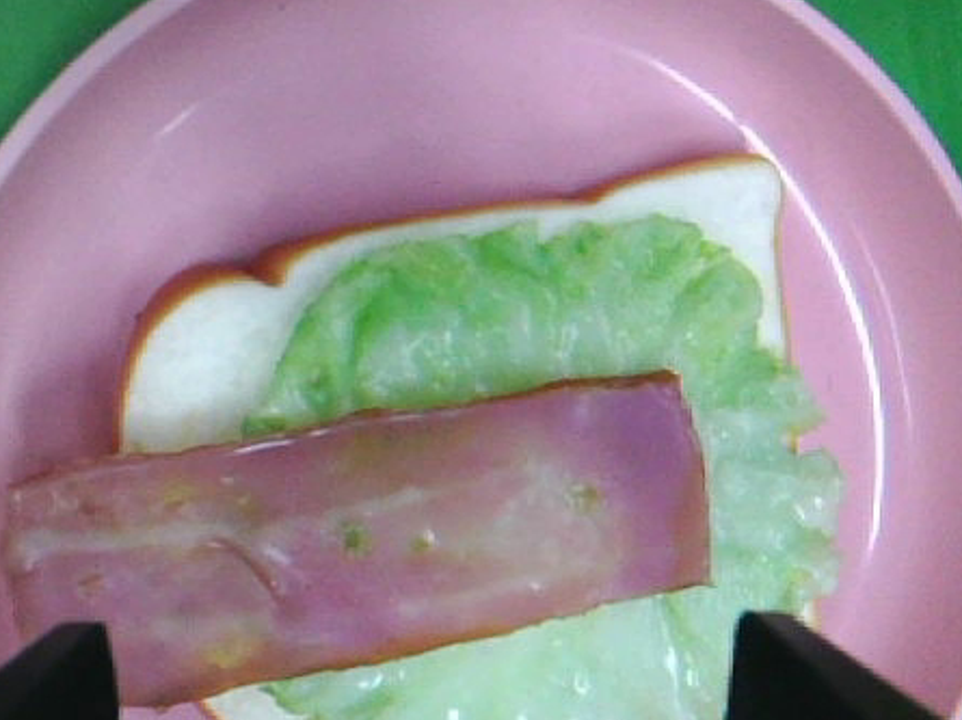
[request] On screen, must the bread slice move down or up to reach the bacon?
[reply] down
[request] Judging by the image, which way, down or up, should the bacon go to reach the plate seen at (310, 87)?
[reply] up
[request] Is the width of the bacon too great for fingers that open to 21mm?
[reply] Yes
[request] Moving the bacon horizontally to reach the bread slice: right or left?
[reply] left
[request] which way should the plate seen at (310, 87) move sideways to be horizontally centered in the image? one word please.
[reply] right
